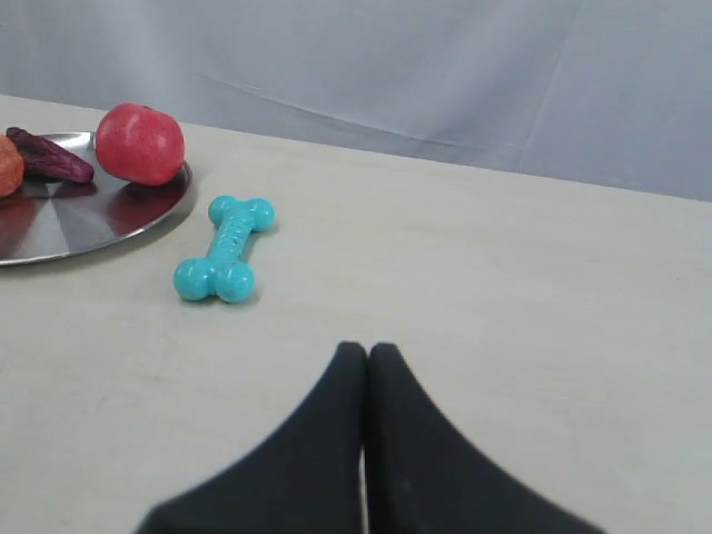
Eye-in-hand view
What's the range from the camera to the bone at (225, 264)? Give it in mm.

Approximately 419 mm.

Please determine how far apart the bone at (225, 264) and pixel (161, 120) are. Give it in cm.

Straight line: 20.6 cm.

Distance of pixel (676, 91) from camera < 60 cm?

No.

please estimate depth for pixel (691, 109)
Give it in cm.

Looks like 92.4 cm.

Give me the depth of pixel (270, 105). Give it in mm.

Depth: 1098 mm.

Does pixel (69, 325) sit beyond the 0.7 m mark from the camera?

No.

